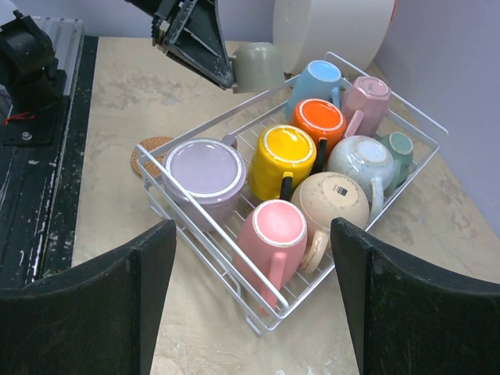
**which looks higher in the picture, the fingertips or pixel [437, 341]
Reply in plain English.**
The fingertips are higher in the picture.

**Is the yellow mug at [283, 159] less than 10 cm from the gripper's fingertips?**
no

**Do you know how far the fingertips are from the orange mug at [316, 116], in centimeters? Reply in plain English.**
Something like 34.9 cm.

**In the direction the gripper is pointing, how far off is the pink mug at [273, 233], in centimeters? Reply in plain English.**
Approx. 8.1 cm.

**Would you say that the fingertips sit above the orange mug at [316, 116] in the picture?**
No.

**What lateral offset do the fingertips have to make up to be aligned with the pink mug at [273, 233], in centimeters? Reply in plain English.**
That's 2.0 cm right.

